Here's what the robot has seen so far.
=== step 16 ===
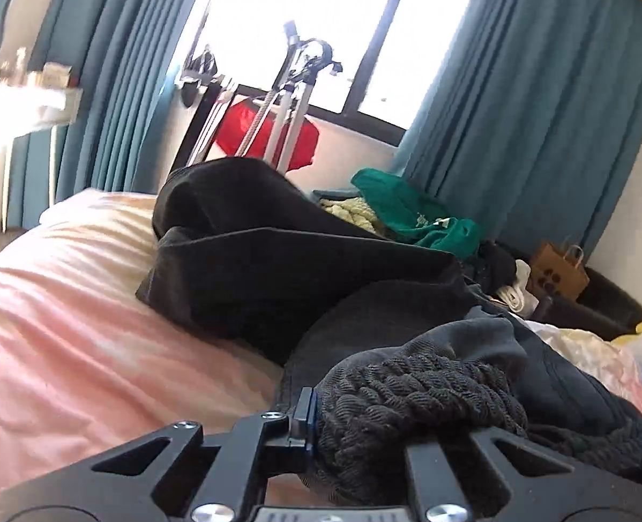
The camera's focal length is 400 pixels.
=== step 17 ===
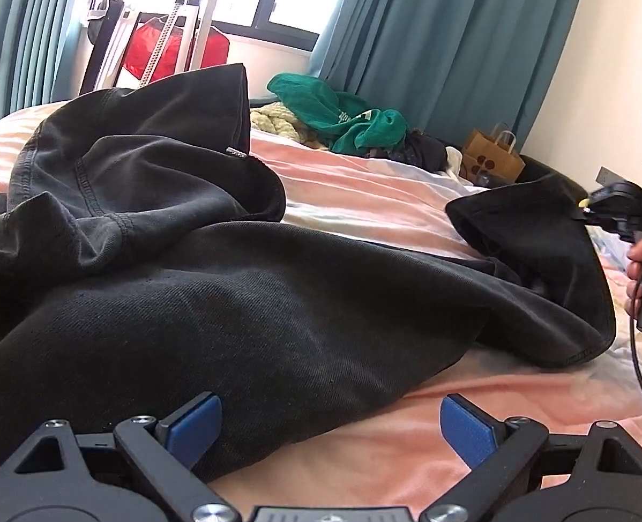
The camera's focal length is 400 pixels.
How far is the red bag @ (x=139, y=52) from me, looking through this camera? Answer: around 119 centimetres
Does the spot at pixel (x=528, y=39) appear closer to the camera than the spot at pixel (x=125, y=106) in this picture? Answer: no
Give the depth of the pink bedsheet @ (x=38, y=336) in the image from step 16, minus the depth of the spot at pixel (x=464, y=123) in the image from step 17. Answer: -172 centimetres
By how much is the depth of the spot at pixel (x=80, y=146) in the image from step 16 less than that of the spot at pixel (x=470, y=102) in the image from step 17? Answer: 30 centimetres
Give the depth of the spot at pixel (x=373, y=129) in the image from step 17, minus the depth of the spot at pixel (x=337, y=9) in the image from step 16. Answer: -25 centimetres
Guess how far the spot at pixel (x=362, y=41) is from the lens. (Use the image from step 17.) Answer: around 170 centimetres
